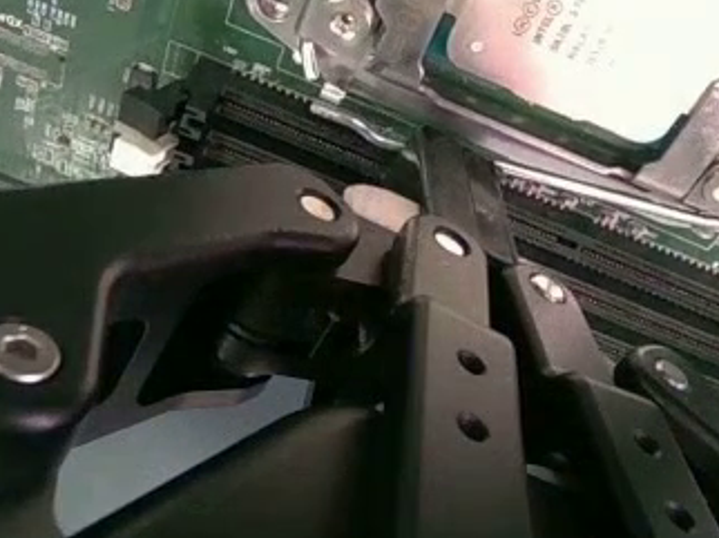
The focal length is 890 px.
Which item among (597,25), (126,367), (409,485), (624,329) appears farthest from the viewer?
(624,329)

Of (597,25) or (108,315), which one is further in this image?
(597,25)

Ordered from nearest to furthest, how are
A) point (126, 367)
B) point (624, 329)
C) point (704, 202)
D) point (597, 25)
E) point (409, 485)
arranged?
point (409, 485), point (126, 367), point (597, 25), point (704, 202), point (624, 329)

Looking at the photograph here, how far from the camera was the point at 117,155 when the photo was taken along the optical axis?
0.152 metres

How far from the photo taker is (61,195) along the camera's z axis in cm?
8.9

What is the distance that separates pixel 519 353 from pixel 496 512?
1.57 inches

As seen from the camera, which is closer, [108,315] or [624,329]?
[108,315]

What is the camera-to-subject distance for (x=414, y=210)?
13.2 centimetres

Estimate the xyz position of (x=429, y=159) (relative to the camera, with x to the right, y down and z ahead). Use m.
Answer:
(0.011, -0.018, 0.143)

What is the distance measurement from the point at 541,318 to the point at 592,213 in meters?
0.055

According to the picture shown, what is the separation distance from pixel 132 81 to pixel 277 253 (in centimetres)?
7.7

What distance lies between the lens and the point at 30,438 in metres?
0.067

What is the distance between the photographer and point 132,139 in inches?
5.98

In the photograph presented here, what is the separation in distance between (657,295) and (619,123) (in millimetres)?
45

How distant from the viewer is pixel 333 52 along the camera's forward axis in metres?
0.147

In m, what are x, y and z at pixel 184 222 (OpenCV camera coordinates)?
(-0.019, -0.005, 0.095)

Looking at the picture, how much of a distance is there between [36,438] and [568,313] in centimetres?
7.6

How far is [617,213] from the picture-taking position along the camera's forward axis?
16.3 centimetres

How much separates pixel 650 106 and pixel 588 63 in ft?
0.042

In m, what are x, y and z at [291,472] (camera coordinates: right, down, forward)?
(-0.006, 0.018, 0.079)

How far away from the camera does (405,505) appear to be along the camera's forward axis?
0.071 metres

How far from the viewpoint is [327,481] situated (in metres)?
0.080

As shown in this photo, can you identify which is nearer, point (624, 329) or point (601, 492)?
point (601, 492)
